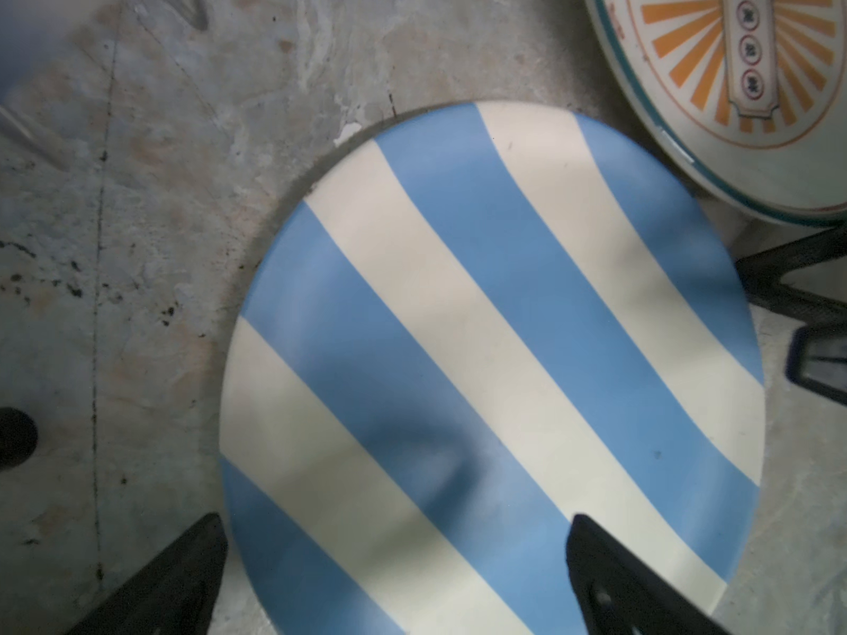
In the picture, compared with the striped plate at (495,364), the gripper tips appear lower.
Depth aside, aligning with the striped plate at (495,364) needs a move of 4 centimetres right and 2 centimetres up.
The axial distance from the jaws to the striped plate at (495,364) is 5 centimetres.
